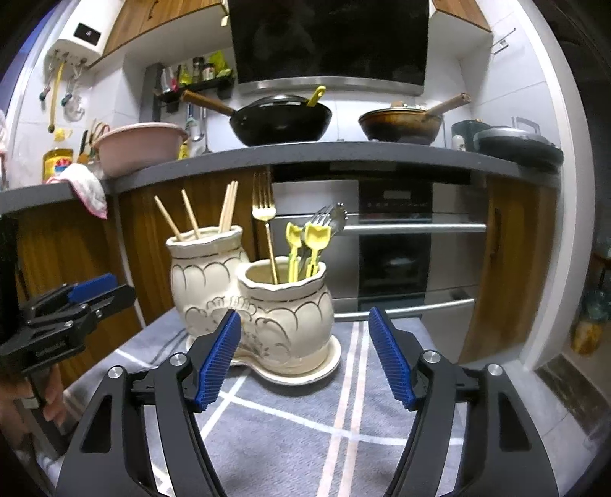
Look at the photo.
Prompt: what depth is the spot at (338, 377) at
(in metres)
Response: ~0.225m.

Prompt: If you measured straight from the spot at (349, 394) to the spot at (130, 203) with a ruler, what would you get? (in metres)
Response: ~0.688m.

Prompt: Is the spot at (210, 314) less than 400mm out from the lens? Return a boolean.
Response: True

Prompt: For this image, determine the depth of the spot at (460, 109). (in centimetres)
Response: ~90.4cm.

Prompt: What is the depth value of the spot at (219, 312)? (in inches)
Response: ~8.0in.

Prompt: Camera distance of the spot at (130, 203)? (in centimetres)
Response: ~52.2cm.

